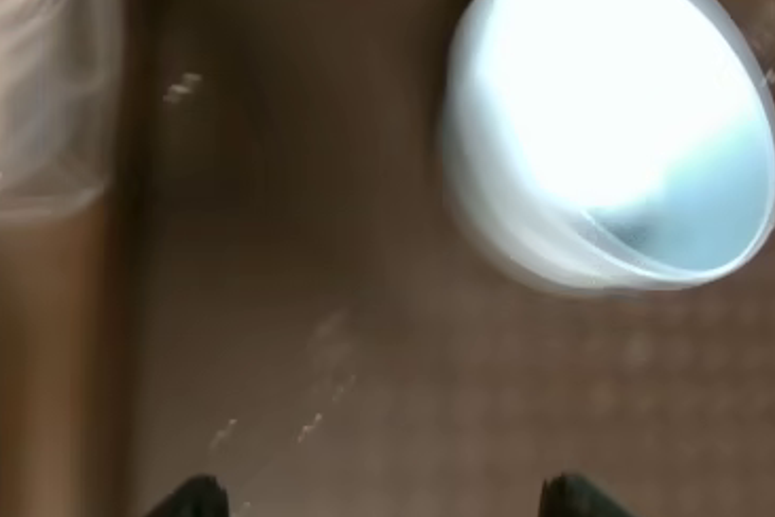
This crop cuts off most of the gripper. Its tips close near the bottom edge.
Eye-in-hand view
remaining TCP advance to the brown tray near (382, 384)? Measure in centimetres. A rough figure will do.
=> 12 centimetres
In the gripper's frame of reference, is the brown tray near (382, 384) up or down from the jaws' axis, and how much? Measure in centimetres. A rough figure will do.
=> down 7 centimetres
